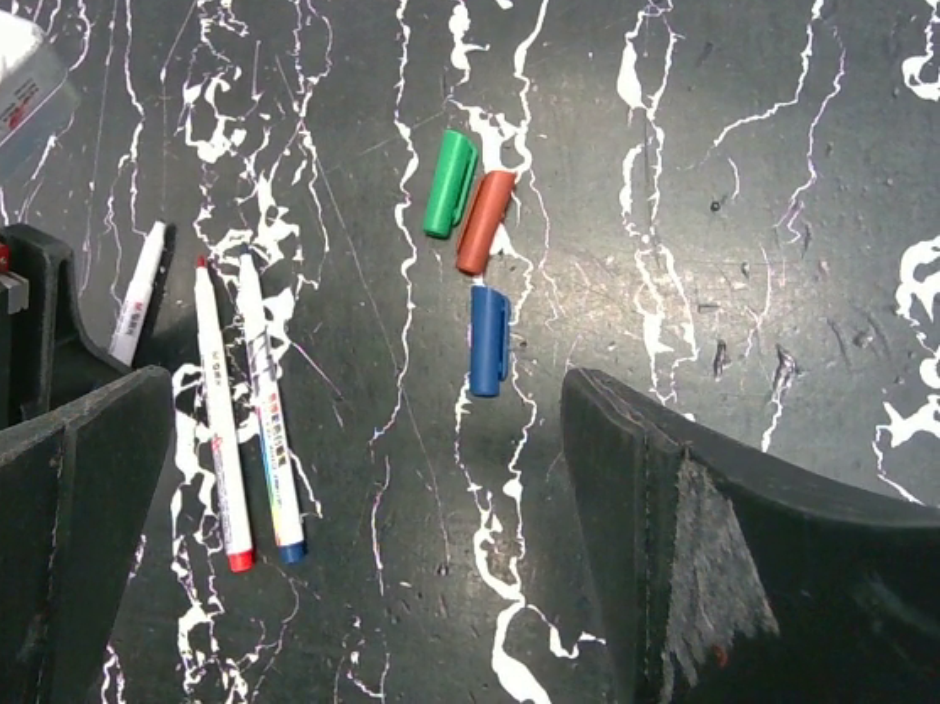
If the red cap at (x=240, y=561) were slid straight toward the blue cap at (x=491, y=308), would it move right or left across the image?
Right
With the photo rotated by one half turn, is the green cap at (x=458, y=159) to the left or right of the red cap at (x=240, y=561)?
Left
